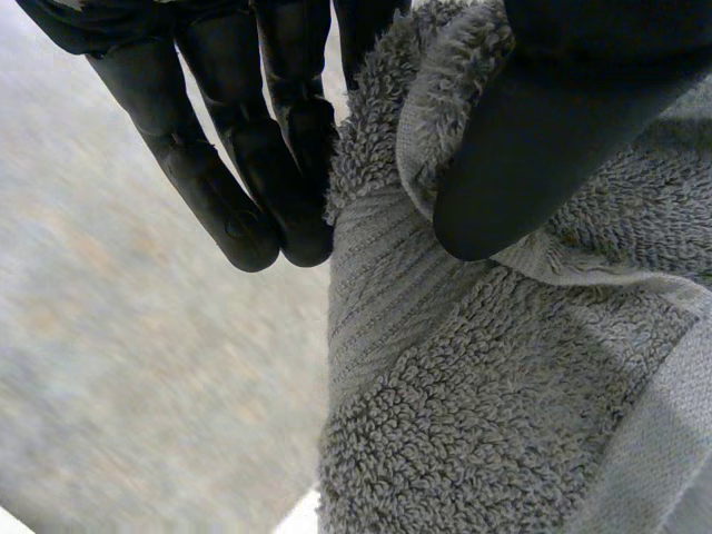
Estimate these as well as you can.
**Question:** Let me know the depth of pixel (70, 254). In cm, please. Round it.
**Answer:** 53 centimetres

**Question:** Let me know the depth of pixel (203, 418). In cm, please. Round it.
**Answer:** 58 centimetres

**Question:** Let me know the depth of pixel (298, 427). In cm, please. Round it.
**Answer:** 62 centimetres

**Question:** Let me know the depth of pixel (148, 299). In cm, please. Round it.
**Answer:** 56 centimetres

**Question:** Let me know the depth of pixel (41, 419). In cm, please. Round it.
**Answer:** 52 centimetres

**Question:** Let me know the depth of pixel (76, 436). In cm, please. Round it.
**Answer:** 53 centimetres

